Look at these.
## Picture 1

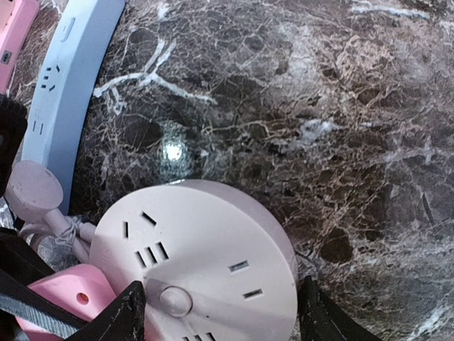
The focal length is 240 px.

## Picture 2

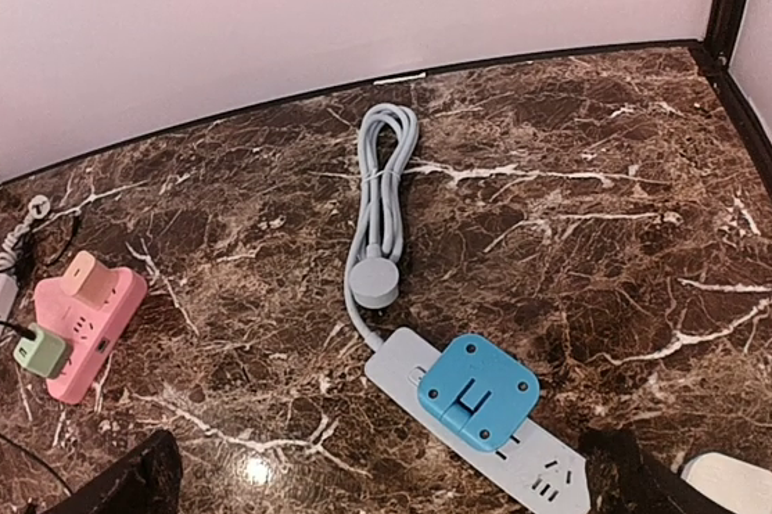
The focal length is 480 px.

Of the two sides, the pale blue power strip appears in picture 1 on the left.
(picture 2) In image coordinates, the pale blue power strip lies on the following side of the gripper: right.
